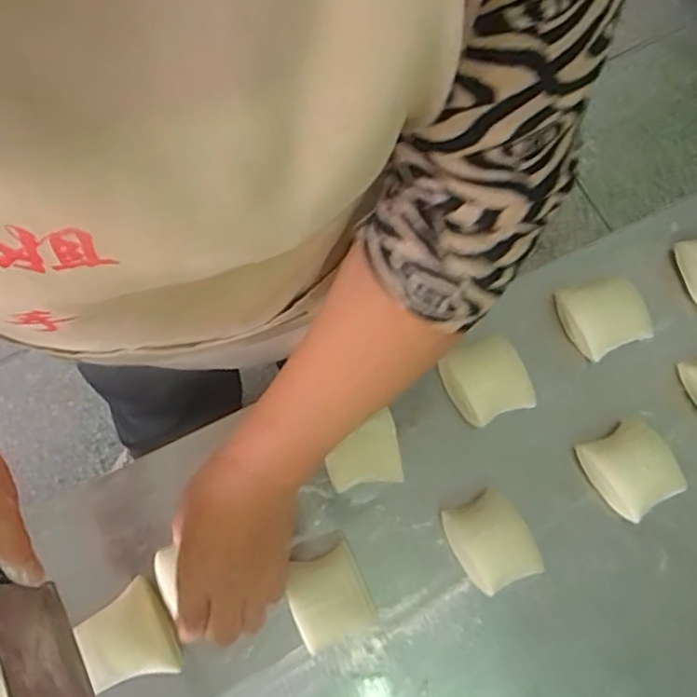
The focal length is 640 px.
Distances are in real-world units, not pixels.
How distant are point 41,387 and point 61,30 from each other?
1.300 m

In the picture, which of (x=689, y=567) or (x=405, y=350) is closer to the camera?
(x=405, y=350)

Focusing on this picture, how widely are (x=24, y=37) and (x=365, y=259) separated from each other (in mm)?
225

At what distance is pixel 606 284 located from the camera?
553mm

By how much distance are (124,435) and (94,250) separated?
98.5 centimetres

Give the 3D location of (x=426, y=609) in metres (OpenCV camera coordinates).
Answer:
(0.063, 0.211, 0.515)

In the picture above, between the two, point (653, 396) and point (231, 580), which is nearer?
point (231, 580)

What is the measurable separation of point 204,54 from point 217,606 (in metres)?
0.379

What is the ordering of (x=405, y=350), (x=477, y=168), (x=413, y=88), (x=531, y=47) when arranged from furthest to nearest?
(x=405, y=350) > (x=477, y=168) > (x=531, y=47) > (x=413, y=88)

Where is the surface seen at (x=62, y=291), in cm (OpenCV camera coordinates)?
(-10.0, -2.0, 22.3)

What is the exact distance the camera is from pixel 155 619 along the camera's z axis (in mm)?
492

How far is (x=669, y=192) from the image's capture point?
55.16 inches

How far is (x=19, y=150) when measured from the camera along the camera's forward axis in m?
0.152

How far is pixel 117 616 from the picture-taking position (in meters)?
0.487

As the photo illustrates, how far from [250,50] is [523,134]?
139 millimetres

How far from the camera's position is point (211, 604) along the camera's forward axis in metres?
0.437

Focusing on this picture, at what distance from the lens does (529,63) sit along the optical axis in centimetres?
22.9

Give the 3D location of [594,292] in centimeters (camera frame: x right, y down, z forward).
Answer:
(21.2, -4.8, 54.9)

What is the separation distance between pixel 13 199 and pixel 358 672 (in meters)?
0.456

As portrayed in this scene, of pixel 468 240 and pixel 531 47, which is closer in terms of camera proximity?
pixel 531 47

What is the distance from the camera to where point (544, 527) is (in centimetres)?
53.6

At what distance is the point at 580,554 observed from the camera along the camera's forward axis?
1.737 ft

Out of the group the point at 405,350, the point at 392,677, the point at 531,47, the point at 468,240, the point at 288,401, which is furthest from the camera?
the point at 392,677
